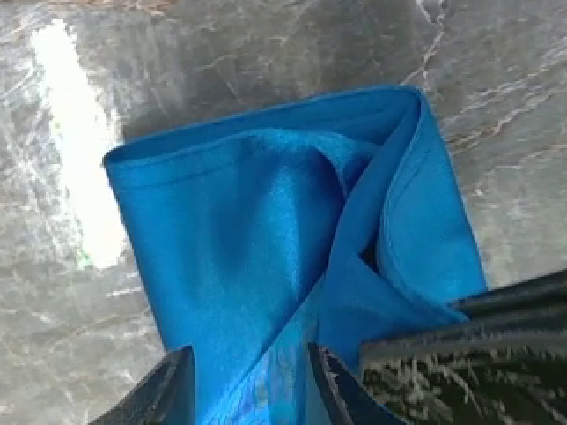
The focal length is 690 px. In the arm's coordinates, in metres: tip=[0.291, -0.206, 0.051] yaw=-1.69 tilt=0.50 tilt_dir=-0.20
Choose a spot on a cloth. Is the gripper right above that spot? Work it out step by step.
Cloth: at (291, 224)
Going straight down, the gripper lands at: (246, 318)
Gap right in the picture ~ 0.011 m
Gap up in the picture ~ 0.025 m
Picture right, in the arm's axes = (cos(yaw), sin(yaw)) = (cos(-1.69), sin(-1.69)) = (-0.119, -0.993)
Picture up, in the arm's axes = (-sin(yaw), cos(yaw)) = (0.993, -0.119)
Move = gap right * picture right + gap up * picture up = 0.011 * (-0.119, -0.993) + 0.025 * (0.993, -0.119) = (0.024, -0.014) m
New position = tip + move = (0.291, -0.206) + (0.024, -0.014) = (0.315, -0.220) m
Distance to move = sqrt(0.024**2 + (-0.014)**2) = 0.028 m
Lined up (within 0.02 m)? 0.028 >= 0.02, so no
